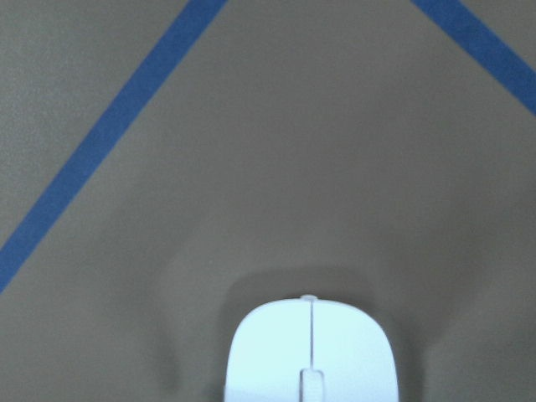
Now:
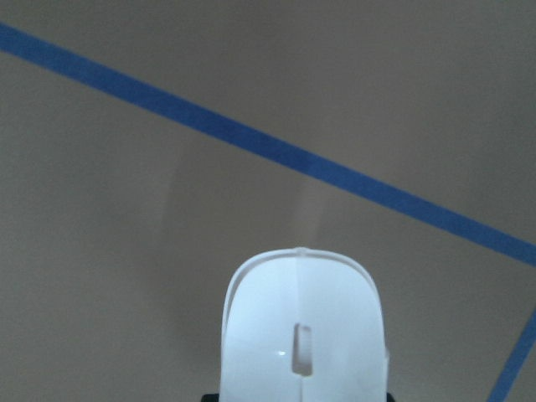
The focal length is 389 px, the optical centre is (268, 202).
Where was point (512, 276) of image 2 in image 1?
out of view
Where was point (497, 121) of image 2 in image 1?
out of view
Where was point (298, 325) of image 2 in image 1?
moved
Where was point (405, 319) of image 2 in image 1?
out of view
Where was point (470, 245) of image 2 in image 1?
out of view
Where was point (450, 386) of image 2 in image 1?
out of view
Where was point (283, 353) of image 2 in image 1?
out of view
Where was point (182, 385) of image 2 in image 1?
out of view
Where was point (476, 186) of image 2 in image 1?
out of view
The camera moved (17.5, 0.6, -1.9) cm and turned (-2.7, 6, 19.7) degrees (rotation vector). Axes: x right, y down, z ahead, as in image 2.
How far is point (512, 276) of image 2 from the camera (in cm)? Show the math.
Same point in image 1: out of view, so can't triangulate
Depth by eye ≈ 20.8 cm
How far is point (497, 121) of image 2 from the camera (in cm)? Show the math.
Same point in image 1: out of view, so can't triangulate
Depth by eye ≈ 19.1 cm
